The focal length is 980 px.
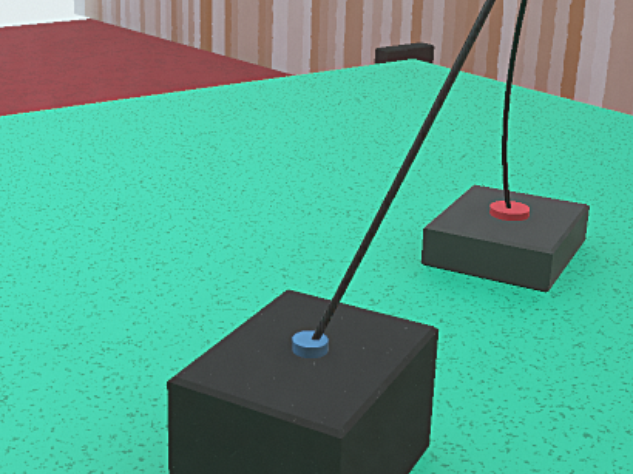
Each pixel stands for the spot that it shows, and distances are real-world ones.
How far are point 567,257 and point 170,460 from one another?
0.353 metres

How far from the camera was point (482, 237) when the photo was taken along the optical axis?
642 mm

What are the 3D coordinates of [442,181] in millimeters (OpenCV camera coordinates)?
(104, -47, 833)

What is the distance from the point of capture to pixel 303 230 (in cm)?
71.8

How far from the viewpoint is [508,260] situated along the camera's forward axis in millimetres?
638

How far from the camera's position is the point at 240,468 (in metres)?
0.389

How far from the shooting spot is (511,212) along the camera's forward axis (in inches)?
26.38

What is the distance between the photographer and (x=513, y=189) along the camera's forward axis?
821mm

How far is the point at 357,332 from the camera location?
1.426ft

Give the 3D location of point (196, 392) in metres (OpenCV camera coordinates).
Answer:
(-0.047, 0.061, 0.387)

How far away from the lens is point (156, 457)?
45.0 cm

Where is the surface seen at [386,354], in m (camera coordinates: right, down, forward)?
(0.029, 0.049, 0.418)

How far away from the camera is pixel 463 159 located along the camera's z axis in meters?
0.892
